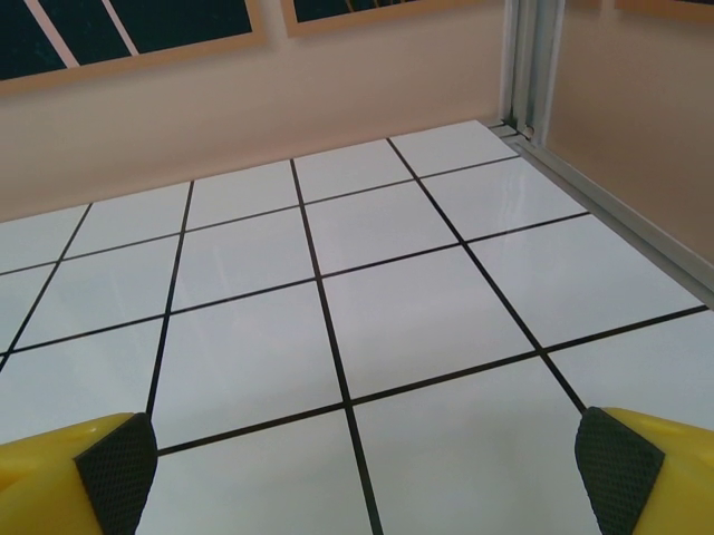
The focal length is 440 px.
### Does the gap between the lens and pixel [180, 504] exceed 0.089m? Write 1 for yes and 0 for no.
1

